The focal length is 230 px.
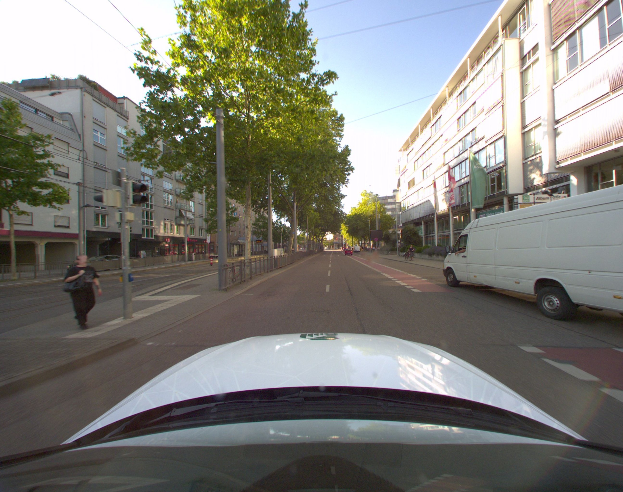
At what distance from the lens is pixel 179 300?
699 centimetres

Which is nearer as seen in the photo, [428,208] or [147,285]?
[147,285]

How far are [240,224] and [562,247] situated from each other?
80128mm

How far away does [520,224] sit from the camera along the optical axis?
19.4 ft

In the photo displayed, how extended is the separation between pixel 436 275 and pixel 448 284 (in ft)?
9.38

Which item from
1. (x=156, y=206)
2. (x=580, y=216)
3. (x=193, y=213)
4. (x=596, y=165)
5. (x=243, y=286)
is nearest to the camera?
(x=580, y=216)

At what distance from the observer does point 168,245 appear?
3889 centimetres

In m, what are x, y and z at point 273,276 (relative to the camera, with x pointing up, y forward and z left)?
(-1.68, 12.43, 2.28)

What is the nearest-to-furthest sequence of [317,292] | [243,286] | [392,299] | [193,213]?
[392,299] → [317,292] → [243,286] → [193,213]

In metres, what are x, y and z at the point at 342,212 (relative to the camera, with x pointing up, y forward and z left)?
(8.34, 61.35, -7.10)

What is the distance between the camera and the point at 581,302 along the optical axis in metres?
4.39

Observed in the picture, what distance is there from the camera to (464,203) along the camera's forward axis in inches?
1255

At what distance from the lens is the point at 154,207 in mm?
39141

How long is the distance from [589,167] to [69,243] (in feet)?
169

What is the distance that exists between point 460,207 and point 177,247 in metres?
49.2

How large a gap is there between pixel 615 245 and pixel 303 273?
1190 cm

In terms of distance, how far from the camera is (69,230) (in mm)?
26117

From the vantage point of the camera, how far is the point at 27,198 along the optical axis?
1229 centimetres

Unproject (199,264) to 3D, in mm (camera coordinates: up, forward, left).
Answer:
(-2196, 26366, 13168)

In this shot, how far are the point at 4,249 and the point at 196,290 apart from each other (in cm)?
3747

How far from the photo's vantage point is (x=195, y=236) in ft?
168

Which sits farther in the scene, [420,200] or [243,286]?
[420,200]

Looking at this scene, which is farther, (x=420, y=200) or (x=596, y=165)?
(x=420, y=200)
